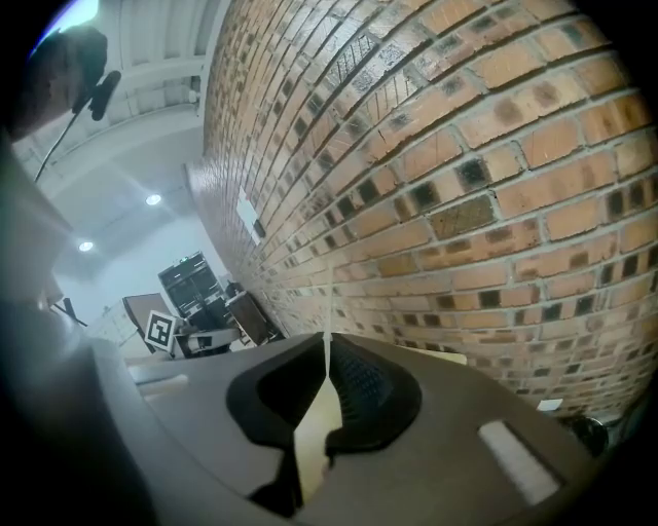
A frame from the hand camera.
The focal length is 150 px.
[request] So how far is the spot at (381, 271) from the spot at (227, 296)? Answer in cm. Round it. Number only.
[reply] 405
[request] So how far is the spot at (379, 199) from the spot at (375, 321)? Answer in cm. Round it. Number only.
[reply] 41
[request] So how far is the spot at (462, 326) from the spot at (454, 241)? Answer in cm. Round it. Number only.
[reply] 22
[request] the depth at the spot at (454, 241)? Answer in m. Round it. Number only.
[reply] 0.24
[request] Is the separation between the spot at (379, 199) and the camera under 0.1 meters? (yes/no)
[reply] No
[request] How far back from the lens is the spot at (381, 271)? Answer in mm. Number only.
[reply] 395
